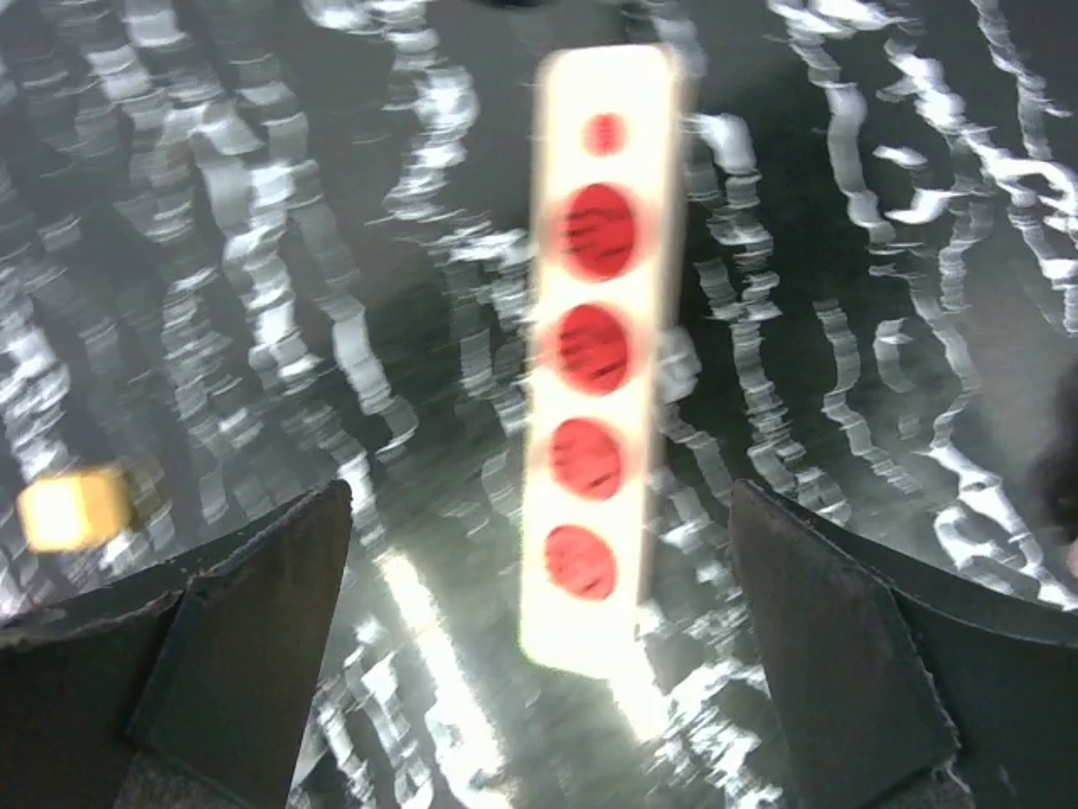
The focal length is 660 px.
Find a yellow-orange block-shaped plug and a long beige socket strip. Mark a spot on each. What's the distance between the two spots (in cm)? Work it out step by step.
Yellow-orange block-shaped plug: at (76, 509), depth ~ 38.8 cm
Long beige socket strip: at (570, 632), depth ~ 28.6 cm
Difference across the image ~ 29.2 cm
Depth difference = 38.8 - 28.6 = 10.2 cm
Distance = sqrt(difference across the image**2 + depth difference**2) = sqrt(29.2**2 + 10.2**2) = 30.9 cm
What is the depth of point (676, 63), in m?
0.264
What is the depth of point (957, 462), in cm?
25.1
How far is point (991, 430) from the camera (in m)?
0.245
